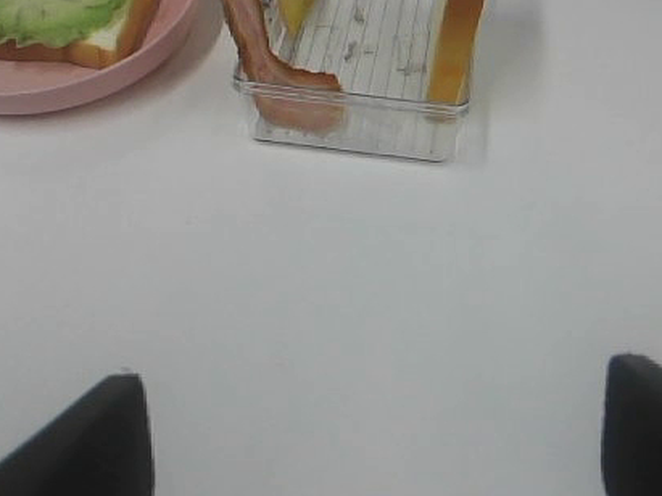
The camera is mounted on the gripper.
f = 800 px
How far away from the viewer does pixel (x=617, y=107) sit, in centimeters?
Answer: Estimated at 48.8 cm.
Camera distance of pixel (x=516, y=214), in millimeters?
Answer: Around 438 mm.
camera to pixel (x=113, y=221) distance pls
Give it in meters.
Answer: It's about 0.438 m away.
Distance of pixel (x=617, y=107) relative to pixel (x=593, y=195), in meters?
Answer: About 0.077 m apart.
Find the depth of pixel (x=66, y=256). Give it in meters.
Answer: About 0.424 m.
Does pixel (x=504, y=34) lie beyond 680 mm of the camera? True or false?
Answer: false
